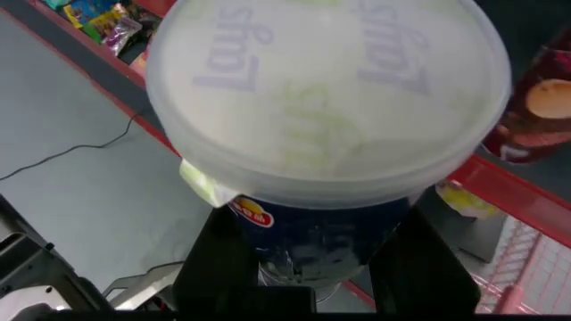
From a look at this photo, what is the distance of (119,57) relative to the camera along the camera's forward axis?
1.016m

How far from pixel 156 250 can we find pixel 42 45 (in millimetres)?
1434

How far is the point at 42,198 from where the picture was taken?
134.9cm

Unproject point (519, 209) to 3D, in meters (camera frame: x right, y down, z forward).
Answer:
(0.240, 0.050, 0.296)

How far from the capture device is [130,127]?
144.6 cm

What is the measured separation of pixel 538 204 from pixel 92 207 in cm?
152.2

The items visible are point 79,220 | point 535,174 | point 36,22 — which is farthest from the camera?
point 36,22

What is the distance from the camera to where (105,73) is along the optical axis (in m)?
1.509

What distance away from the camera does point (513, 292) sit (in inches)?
17.09

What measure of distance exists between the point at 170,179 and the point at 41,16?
1.162 metres

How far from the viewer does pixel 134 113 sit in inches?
54.37

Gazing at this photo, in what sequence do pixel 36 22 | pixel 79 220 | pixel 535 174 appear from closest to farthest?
pixel 535 174
pixel 79 220
pixel 36 22

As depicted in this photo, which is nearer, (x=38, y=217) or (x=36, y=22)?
(x=38, y=217)

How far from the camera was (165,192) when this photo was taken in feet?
4.272

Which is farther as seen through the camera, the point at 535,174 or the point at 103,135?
the point at 103,135

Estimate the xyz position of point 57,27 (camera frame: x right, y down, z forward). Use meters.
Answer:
(-1.176, -0.695, 1.520)

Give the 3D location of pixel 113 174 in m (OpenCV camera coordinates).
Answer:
(-0.794, 0.064, 1.368)

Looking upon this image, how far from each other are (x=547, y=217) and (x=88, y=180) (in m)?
1.594

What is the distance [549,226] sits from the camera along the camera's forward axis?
0.945 ft

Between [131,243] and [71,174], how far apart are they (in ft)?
1.609

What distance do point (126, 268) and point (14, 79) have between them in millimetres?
1275

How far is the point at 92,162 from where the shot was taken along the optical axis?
4.603ft
